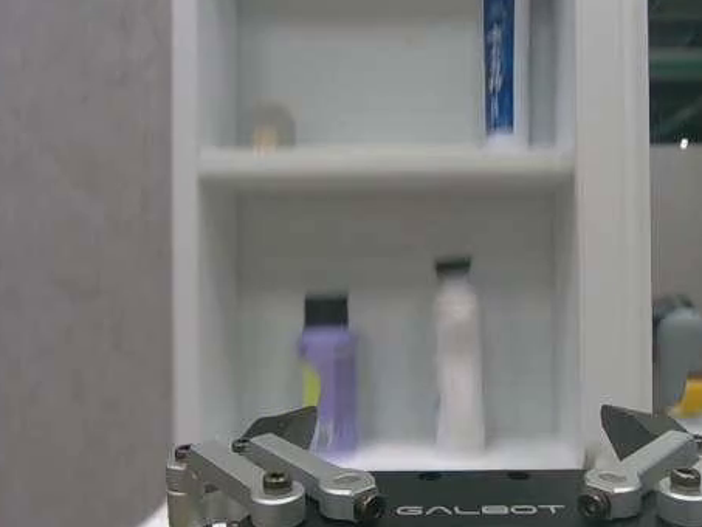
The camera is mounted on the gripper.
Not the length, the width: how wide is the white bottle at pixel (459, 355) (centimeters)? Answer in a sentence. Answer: The white bottle at pixel (459, 355) measures 3.4 centimeters across.
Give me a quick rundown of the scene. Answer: A robot gripper faces a white shelf unit with a few items on two levels. The lower level has a purple bottle and a white bottle, both with dark caps, and the upper one has a blue and white upright item and a small blurry beige object. There's a plain grey surface to the left.
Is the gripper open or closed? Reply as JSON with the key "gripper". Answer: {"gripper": "open"}
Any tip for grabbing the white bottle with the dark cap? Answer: Grip the body gently, keep it upright.
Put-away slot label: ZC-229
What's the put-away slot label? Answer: The put-away slot label is ZC-229.
